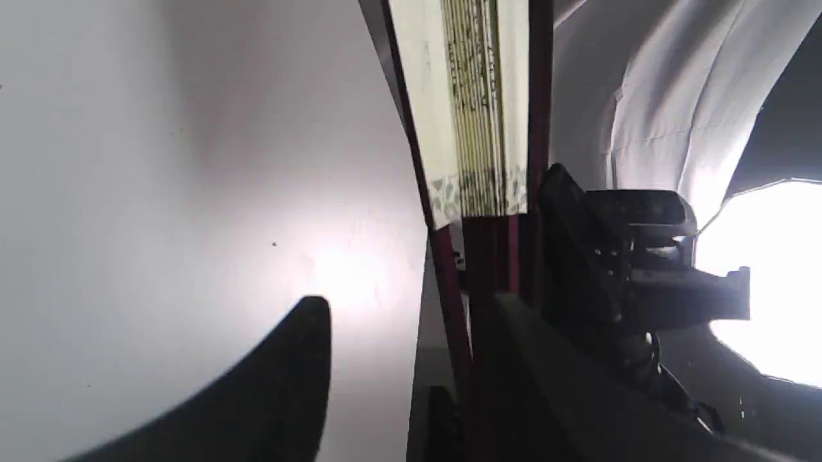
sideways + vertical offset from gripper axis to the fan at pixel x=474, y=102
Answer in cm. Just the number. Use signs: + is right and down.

(2.7, -2.7)

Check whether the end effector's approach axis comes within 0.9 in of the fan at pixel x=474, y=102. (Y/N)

N

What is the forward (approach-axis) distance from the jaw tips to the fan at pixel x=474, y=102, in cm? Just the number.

12.3

